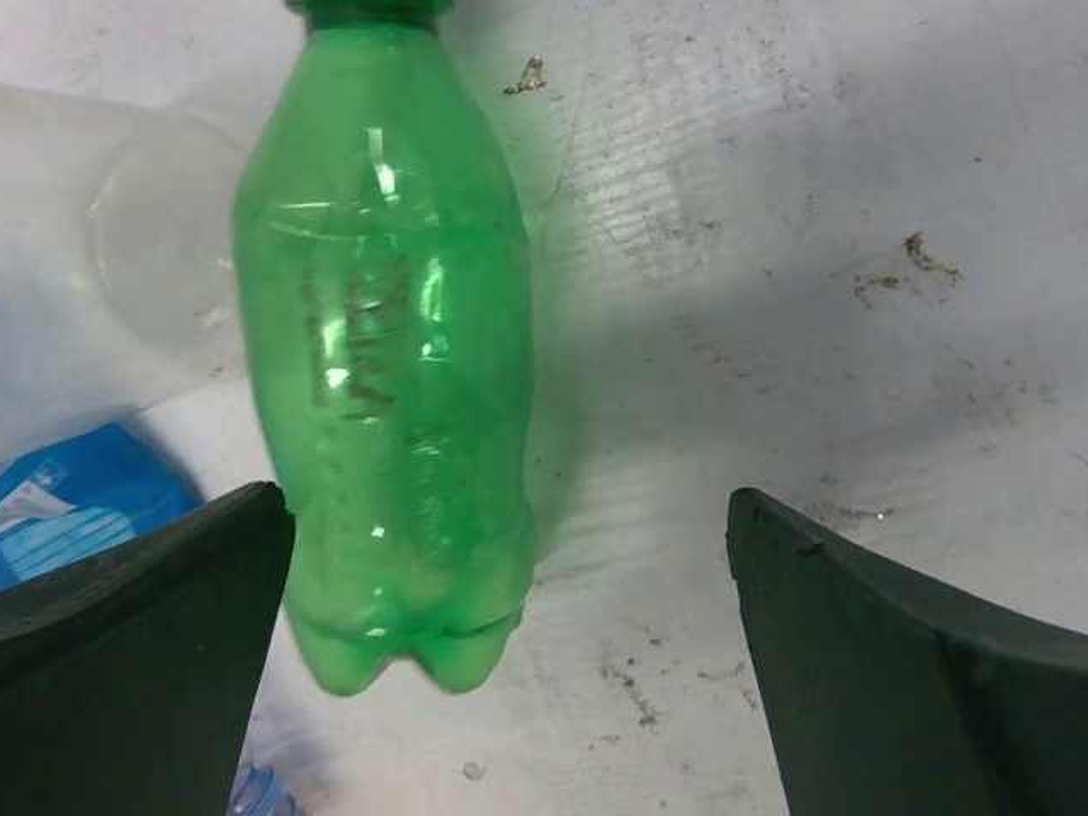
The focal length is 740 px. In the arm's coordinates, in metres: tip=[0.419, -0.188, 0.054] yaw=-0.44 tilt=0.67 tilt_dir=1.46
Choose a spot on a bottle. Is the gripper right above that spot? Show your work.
Bottle: pixel (381, 238)
Spot straight below the gripper: (505, 499)
Error right in the image ≈ -0.020 m
Error up in the image ≈ 0.051 m
Image right, in the arm's axes = (cos(yaw), sin(yaw)) = (cos(-0.44), sin(-0.44)) = (0.905, -0.426)
Image up, in the arm's axes = (-sin(yaw), cos(yaw)) = (0.426, 0.905)
Move = error right · image right + error up · image up = -0.020 · (0.905, -0.426) + 0.051 · (0.426, 0.905) = (0.004, 0.055) m
Goal = tip + move = (0.419, -0.188) + (0.004, 0.055) = (0.423, -0.133) m
Distance to move = √(0.004² + 0.055²) = 0.055 m
Lined up (within 0.02 m)? 0.055 ≥ 0.02, so no
